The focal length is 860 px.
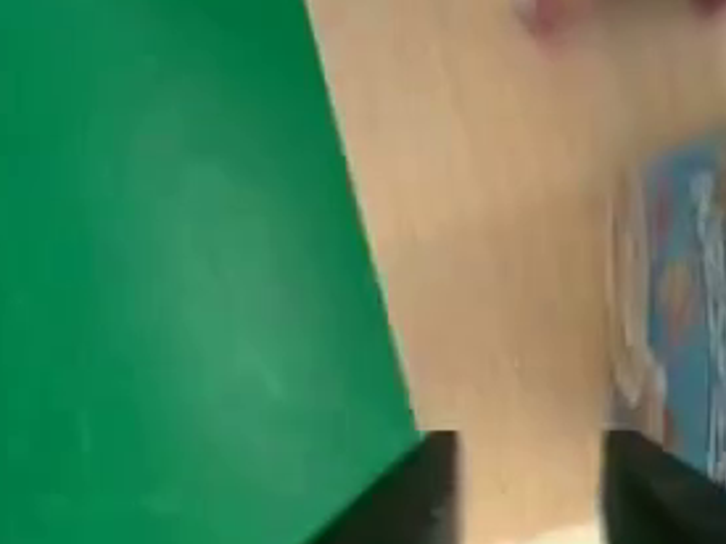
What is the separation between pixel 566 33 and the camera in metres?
0.229

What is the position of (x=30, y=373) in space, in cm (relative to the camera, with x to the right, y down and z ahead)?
(-14.1, 4.4, 38.7)

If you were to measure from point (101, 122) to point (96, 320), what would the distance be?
0.084m

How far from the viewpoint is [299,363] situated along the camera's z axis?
0.380 m

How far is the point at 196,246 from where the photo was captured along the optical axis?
1.255ft

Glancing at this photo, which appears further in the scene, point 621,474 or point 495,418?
point 495,418

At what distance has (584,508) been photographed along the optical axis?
230 mm

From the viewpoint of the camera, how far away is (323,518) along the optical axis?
0.379m

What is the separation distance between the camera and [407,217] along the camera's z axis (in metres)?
0.234

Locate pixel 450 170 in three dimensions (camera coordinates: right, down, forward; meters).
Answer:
(0.024, -0.027, 0.233)

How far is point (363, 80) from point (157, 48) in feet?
0.584

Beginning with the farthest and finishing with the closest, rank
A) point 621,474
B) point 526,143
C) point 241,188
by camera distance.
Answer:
point 241,188
point 526,143
point 621,474

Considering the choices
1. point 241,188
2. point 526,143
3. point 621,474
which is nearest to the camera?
point 621,474

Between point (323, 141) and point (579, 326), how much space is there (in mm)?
181

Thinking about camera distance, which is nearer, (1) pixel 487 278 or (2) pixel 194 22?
(1) pixel 487 278

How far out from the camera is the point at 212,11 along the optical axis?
0.382 meters

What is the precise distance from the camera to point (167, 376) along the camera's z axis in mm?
383

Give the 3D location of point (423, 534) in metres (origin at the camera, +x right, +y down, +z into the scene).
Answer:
(0.005, 0.023, 0.075)

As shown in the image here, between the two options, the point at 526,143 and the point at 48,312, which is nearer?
the point at 526,143

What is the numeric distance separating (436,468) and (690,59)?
0.175 m

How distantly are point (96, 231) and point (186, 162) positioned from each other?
1.90 inches

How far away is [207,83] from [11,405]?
0.531 ft

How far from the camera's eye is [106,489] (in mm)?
385
